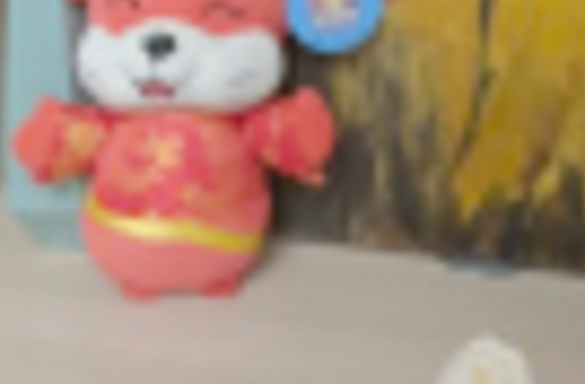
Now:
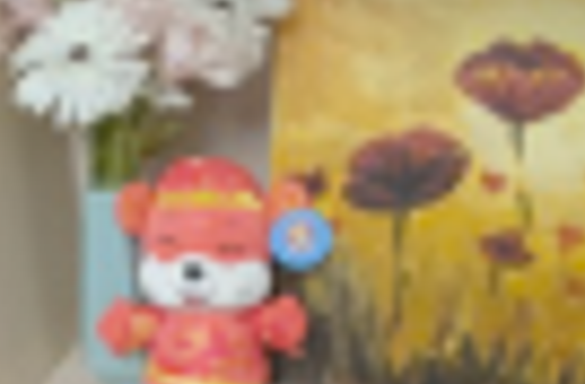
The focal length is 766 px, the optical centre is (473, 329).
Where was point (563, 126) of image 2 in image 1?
out of view
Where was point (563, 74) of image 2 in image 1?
out of view
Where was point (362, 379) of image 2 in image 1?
[410, 227]
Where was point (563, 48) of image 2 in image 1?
out of view
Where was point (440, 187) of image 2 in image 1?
out of view
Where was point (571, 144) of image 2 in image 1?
out of view
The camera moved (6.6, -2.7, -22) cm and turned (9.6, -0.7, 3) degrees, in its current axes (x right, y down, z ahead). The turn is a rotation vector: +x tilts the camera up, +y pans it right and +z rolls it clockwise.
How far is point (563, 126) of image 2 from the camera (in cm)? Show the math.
Same point in image 1: out of view, so can't triangulate
Estimated depth ≈ 61.0 cm
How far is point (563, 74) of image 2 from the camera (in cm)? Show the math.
Same point in image 1: out of view, so can't triangulate
Estimated depth ≈ 59.6 cm
